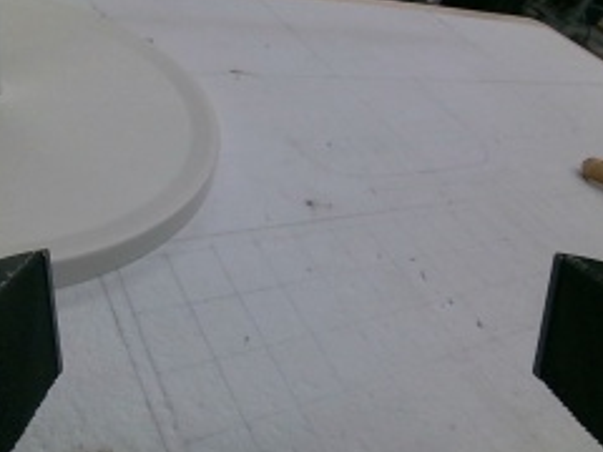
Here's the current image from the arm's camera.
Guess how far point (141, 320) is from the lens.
7.0 in
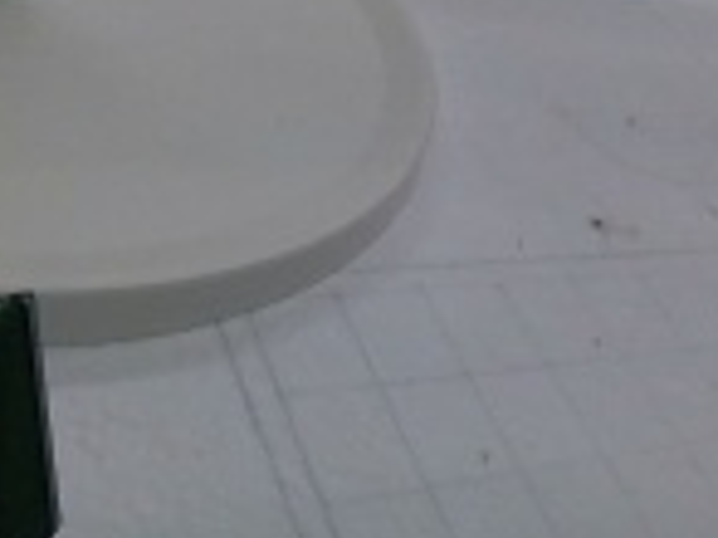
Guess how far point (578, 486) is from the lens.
7.8 in
